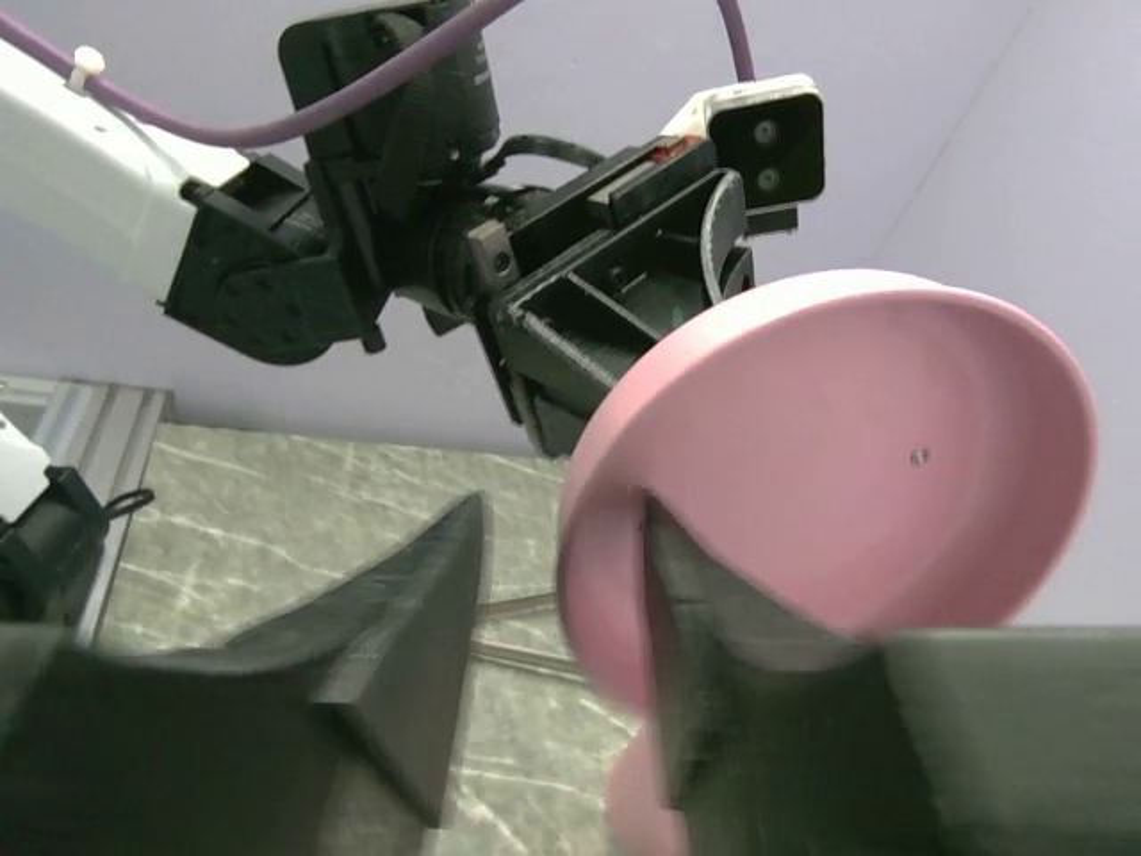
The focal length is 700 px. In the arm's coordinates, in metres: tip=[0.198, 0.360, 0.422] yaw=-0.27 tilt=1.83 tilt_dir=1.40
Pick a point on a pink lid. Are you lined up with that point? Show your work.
Pink lid: at (874, 437)
Spot straight below the gripper: (559, 511)
Offset right in the image ~ 0.062 m
Offset up in the image ~ 0.015 m
Image right, in the arm's axes = (cos(yaw), sin(yaw)) = (cos(-0.27), sin(-0.27)) = (0.964, -0.267)
Image up, in the arm's axes = (-sin(yaw), cos(yaw)) = (0.267, 0.964)
Move = offset right * image right + offset up * image up = 0.062 * (0.964, -0.267) + 0.015 * (0.267, 0.964) = (0.064, -0.002) m
Target = tip + move = (0.198, 0.360) + (0.064, -0.002) = (0.262, 0.358) m
Distance to move = sqrt(0.064**2 + (-0.002)**2) = 0.064 m
Lined up (within 0.02 m)? 0.064 >= 0.02, so no
